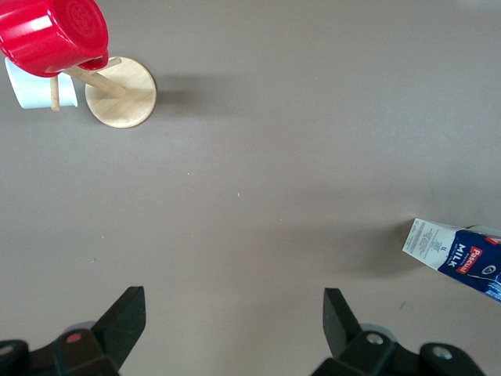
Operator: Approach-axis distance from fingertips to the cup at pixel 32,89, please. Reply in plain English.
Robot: Along the tool axis, the cup at pixel 32,89 sits beyond the tool tip by 24.4 cm.
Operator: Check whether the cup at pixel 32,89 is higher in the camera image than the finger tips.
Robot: Yes.
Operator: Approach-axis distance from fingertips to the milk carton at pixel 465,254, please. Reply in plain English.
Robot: Along the tool axis, the milk carton sits beyond the tool tip by 29.3 cm.
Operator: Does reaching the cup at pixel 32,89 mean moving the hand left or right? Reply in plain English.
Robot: Relative to the gripper, the cup at pixel 32,89 is on the left.
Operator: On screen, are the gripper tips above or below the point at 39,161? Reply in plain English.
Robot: In the photo, the gripper tips are below the point at 39,161.
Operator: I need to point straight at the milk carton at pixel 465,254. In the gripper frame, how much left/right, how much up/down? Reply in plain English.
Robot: In gripper coordinates, pointing the fingers straight at the milk carton at pixel 465,254 calls for a shift of 33.6 cm right and 6.0 cm down.
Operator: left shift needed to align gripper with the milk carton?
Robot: No
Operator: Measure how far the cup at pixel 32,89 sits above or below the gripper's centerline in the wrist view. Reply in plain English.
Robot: The up/down offset of the cup at pixel 32,89 from the tool axis, in the gripper's frame, is 17.4 cm up.
